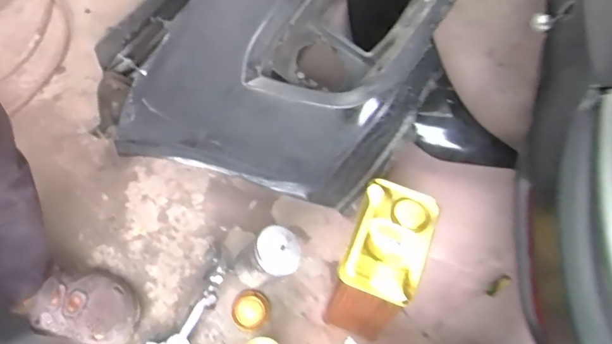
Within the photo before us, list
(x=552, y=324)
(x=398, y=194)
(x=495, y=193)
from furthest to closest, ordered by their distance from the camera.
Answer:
(x=495, y=193)
(x=398, y=194)
(x=552, y=324)

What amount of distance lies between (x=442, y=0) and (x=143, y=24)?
0.674 m

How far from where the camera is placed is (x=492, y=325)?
2.927ft

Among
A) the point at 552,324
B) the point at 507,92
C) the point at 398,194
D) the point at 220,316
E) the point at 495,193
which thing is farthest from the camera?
the point at 507,92

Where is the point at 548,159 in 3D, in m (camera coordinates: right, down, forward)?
(0.271, -0.014, 0.567)

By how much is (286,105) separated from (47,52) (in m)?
0.691

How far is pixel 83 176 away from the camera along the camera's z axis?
99.9 centimetres

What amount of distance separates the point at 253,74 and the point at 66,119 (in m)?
0.501

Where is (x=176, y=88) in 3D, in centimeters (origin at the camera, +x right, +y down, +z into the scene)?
(-21.2, -13.8, 83.5)

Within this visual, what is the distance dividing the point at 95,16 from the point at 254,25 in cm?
60.9

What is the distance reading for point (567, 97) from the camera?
0.566 meters

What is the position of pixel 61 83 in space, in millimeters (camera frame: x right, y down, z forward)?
(-539, -196, 1119)

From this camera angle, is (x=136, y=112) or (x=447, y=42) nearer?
(x=136, y=112)

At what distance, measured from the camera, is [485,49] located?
117.6cm

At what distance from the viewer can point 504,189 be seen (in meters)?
0.963

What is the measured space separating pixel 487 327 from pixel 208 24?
0.696 meters

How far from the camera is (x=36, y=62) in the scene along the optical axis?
1153 millimetres

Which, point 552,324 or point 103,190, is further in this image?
point 103,190

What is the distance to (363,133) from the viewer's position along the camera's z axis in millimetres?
830

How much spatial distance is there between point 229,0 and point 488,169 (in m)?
0.569

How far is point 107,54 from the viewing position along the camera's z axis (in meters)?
1.081

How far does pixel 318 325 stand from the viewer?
882mm

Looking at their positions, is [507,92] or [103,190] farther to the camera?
[507,92]
